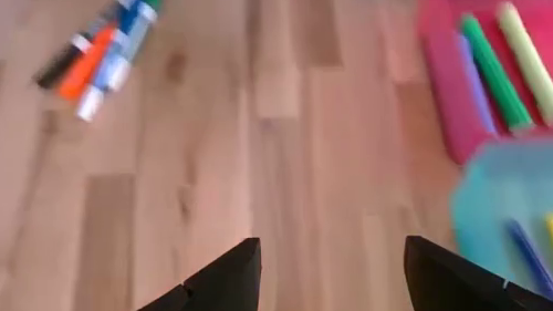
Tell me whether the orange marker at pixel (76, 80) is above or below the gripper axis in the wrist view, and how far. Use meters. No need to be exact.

up by 0.03 meters

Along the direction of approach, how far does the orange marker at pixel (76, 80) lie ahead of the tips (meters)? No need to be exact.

roughly 0.22 meters

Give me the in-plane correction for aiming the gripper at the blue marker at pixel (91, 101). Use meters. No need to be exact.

left by 0.19 meters, then up by 0.02 meters

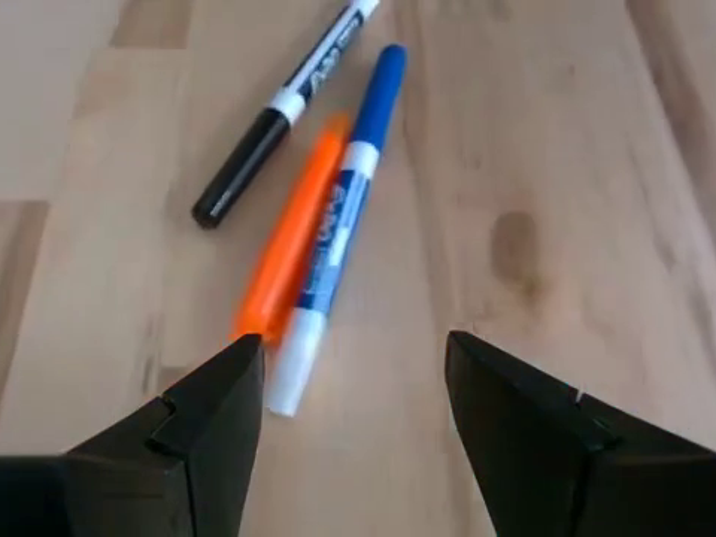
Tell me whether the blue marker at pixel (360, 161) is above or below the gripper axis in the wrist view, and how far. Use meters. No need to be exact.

up by 0.03 meters

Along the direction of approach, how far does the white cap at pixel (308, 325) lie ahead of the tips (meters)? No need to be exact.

roughly 0.03 meters

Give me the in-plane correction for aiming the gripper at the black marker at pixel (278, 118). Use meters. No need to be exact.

left by 0.02 meters, then up by 0.05 meters

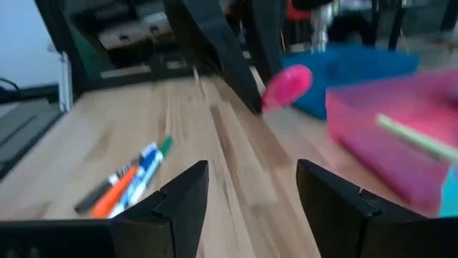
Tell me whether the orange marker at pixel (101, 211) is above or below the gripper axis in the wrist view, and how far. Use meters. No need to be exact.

down by 0.12 meters

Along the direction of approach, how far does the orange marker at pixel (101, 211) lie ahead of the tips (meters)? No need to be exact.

roughly 0.11 meters

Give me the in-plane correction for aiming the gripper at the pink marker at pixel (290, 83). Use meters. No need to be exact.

right by 0.02 meters, then up by 0.04 meters

